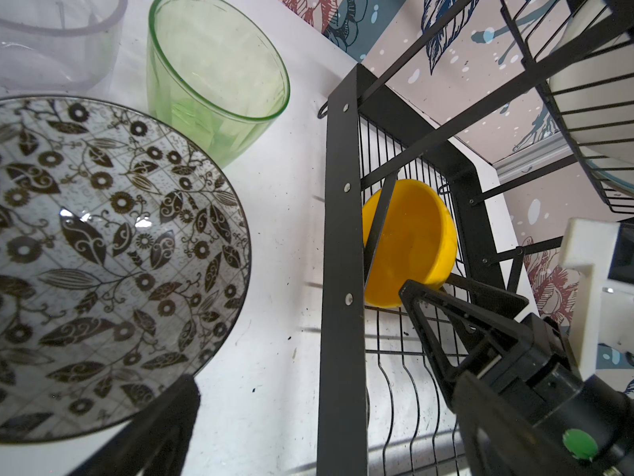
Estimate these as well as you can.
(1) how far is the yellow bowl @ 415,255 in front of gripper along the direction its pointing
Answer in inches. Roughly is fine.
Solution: 6
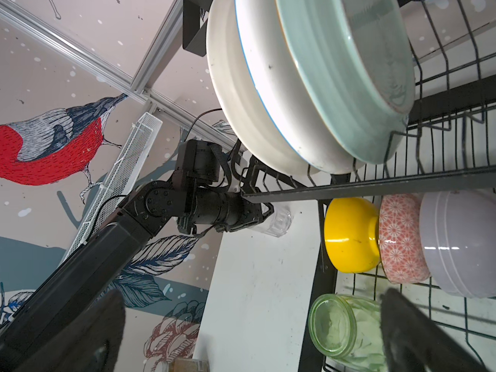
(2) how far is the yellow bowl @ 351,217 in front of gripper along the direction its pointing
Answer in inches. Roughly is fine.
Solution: 9
